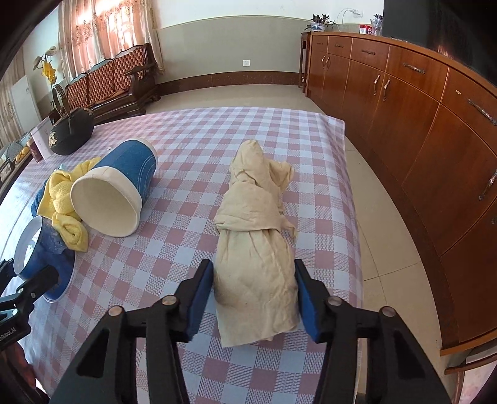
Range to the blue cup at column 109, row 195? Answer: 12.7 cm.
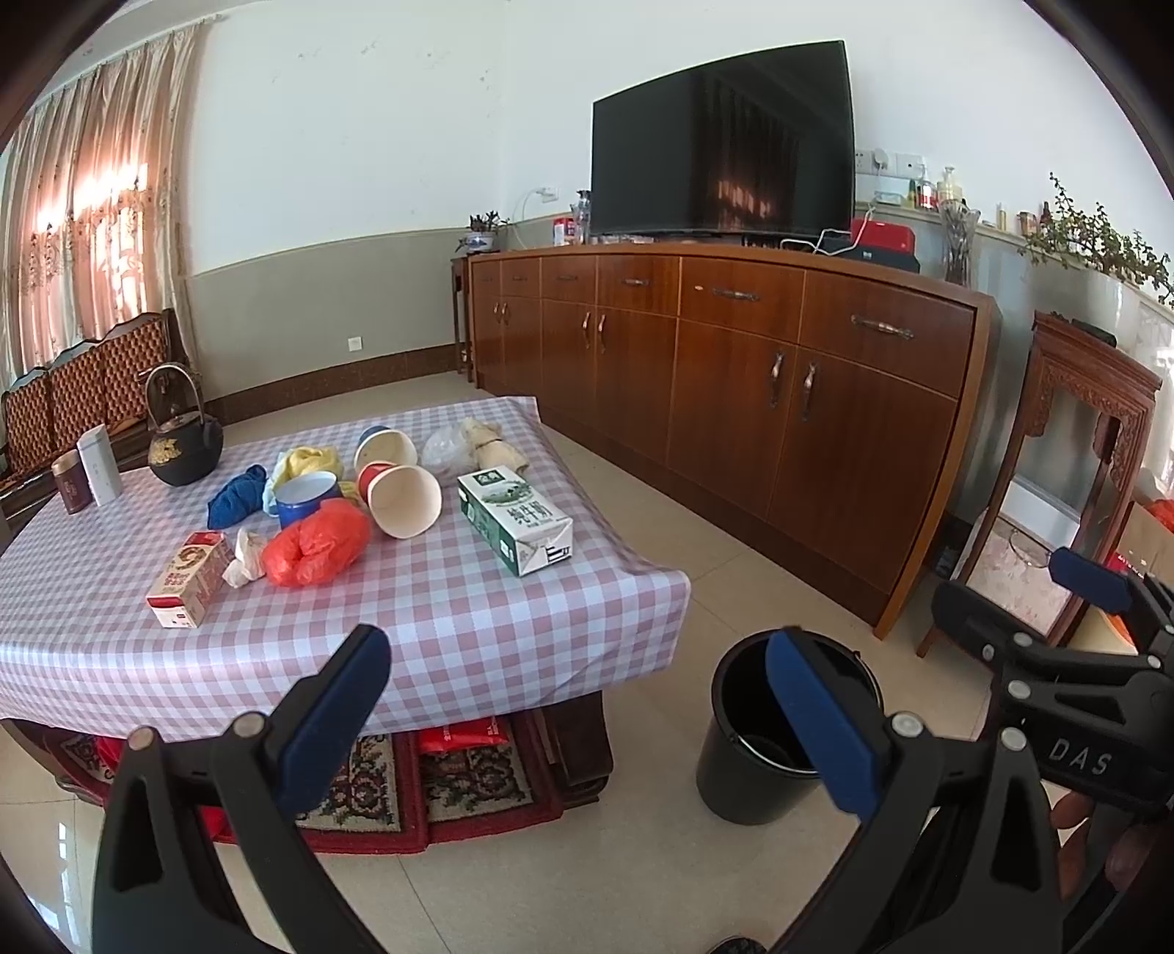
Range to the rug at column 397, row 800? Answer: 46.7 cm.
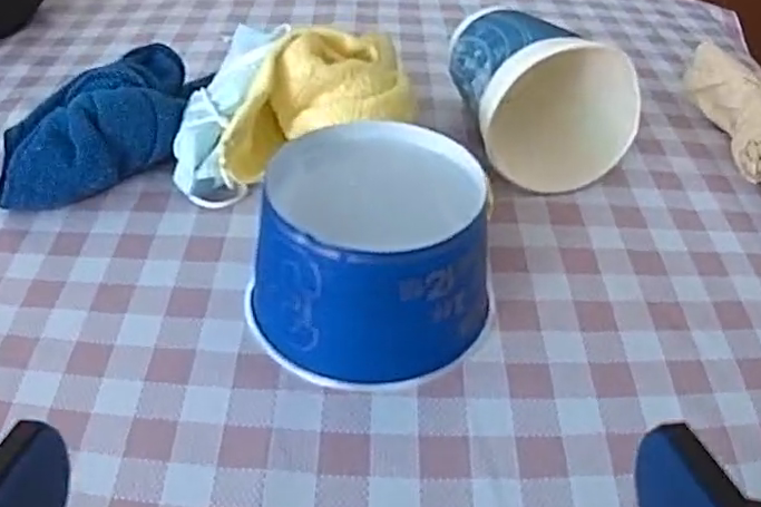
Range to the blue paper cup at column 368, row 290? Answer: 18.9 cm.
